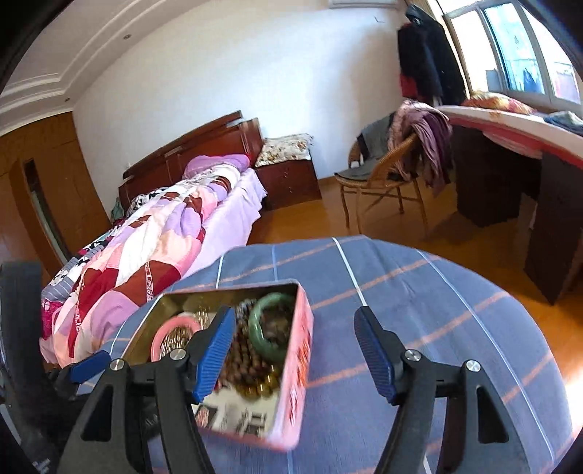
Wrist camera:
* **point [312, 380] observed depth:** 0.16 meters.
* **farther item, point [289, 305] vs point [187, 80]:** Point [187, 80].
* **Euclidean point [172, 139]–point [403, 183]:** 2.40 meters.
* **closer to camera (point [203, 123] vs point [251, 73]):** Point [251, 73].
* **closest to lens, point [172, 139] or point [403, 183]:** Point [403, 183].
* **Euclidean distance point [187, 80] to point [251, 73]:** 0.74 meters.
